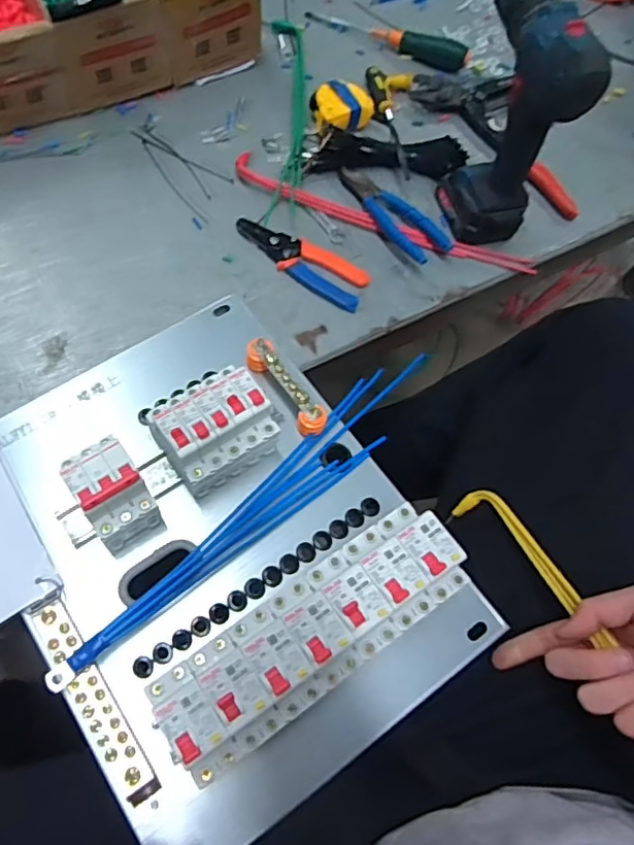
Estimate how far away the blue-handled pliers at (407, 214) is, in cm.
68.0
